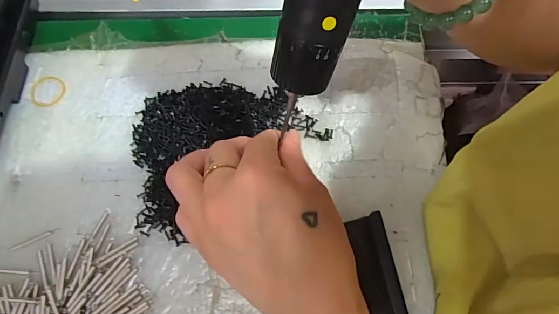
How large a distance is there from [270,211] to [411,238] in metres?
0.143

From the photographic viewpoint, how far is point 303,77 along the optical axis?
0.195m

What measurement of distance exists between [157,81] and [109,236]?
136mm

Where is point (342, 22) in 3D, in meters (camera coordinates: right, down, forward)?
(0.028, -0.061, 0.169)

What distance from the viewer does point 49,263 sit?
270mm

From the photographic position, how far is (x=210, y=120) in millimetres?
292

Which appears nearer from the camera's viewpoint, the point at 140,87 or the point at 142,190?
the point at 142,190

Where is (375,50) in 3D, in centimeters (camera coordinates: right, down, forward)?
(8.5, -9.5, 33.3)

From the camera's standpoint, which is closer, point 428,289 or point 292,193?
point 292,193

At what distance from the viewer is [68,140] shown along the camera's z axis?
309mm

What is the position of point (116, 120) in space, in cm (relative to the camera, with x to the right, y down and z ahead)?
(-13.6, -3.1, 31.4)

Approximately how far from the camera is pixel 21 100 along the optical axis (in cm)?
32.3

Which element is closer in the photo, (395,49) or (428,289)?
(428,289)

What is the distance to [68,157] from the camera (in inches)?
11.94

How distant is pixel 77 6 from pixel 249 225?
321mm

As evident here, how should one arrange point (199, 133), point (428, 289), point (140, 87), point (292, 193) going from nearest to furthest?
point (292, 193) < point (428, 289) < point (199, 133) < point (140, 87)

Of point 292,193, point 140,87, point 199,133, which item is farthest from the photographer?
point 140,87

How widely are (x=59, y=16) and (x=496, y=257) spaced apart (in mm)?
424

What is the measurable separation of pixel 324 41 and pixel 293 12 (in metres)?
0.019

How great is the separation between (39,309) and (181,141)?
0.147 meters

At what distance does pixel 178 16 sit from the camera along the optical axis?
0.365 meters

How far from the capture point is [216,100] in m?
0.302

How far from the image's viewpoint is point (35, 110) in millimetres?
319
